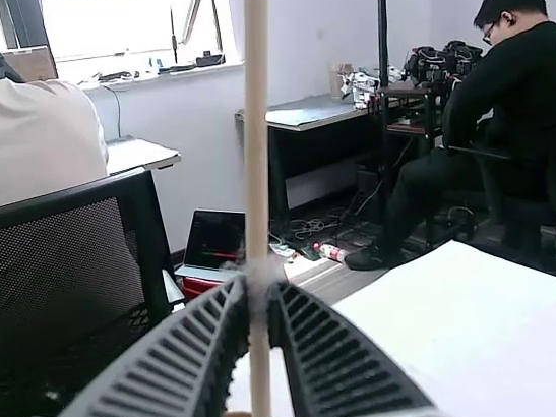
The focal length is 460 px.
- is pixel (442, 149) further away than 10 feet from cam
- no
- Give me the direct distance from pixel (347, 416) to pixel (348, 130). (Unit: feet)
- 8.2 feet
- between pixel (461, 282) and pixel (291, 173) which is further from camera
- pixel (291, 173)
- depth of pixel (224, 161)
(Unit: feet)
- 7.7 feet
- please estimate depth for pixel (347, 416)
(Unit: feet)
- 0.3 feet
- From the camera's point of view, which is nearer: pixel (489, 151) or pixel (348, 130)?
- pixel (489, 151)
